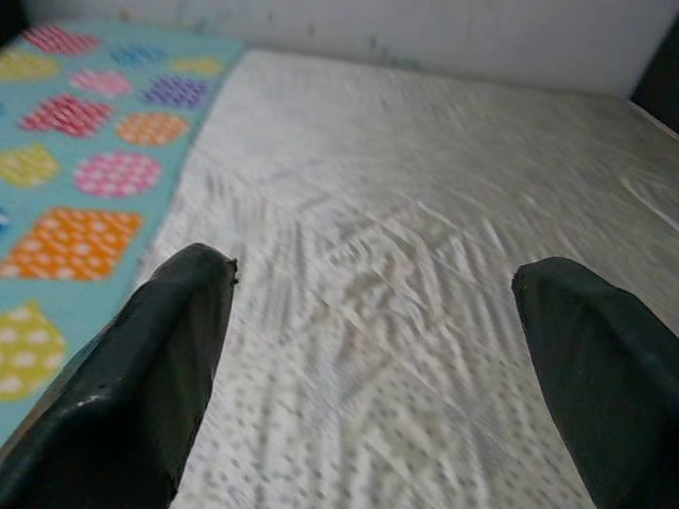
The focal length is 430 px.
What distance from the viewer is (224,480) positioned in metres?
0.38

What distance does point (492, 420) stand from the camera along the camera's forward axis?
45.5 centimetres

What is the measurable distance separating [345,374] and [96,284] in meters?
0.32

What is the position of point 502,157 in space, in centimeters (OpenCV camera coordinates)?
(35.1, -20.3, 93.9)

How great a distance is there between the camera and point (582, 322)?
0.08 metres

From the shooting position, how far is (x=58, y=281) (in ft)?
1.69

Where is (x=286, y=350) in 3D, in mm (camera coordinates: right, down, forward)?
(-60, 111, 487)

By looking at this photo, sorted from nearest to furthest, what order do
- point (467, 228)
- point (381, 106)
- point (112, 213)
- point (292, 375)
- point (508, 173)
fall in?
point (292, 375)
point (112, 213)
point (467, 228)
point (508, 173)
point (381, 106)

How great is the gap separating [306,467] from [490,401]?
0.694 feet

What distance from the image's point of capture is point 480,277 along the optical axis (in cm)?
62.5

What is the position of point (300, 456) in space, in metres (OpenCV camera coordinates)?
(-0.036, 0.190, 0.401)

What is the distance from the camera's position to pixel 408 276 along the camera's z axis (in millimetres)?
606

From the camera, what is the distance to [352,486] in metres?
0.39

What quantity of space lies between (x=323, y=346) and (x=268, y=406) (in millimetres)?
94

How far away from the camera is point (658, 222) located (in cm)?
83.4

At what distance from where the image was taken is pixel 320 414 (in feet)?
1.43

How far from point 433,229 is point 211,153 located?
1.360ft

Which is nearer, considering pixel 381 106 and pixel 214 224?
pixel 214 224

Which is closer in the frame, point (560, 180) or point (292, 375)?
point (292, 375)

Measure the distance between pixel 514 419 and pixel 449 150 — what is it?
61.3cm

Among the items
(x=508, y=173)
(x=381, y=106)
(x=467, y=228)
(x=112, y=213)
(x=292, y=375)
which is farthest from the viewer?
(x=381, y=106)

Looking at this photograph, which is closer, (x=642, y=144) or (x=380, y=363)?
(x=380, y=363)

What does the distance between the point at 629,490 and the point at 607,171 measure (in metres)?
1.08
